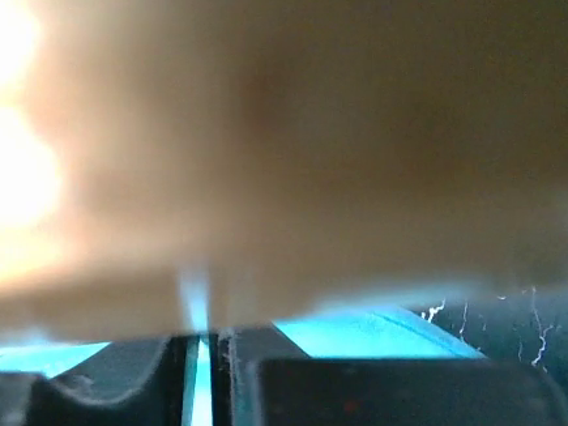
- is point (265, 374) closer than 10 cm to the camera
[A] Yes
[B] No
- [A] Yes
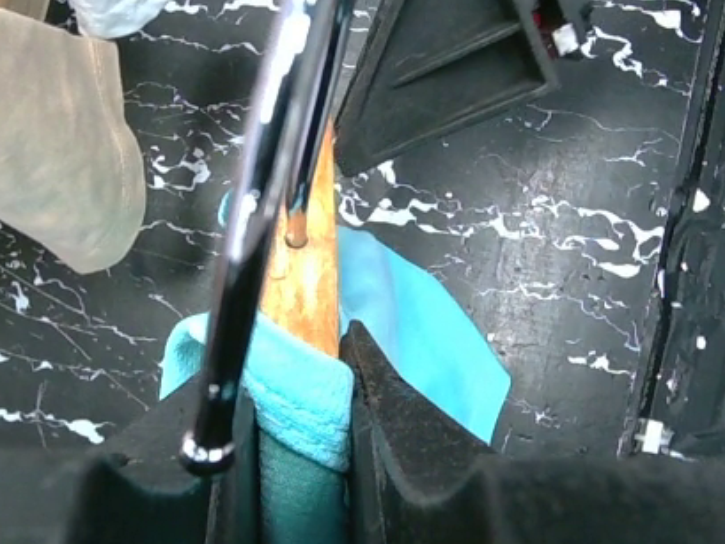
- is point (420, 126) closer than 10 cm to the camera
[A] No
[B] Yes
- [A] No
